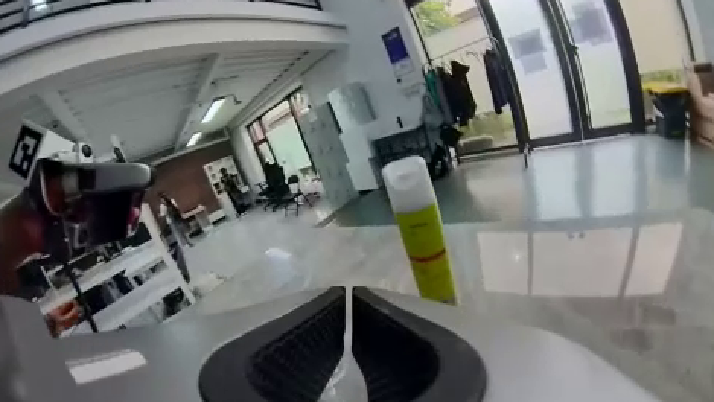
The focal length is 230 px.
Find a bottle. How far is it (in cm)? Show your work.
Pixel: (419, 227)
Opposite edges: (401, 238), (442, 226)
Span in pixels = √((442 - 401)² + (238 - 226)²) = 43 px
True span ≈ 5.2 cm
Depth = focal length · true span / span in pixels = 230 · 5.2 / 43 = 27.8 cm
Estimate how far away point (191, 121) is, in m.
3.870
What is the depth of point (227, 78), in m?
3.359
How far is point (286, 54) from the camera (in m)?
3.482
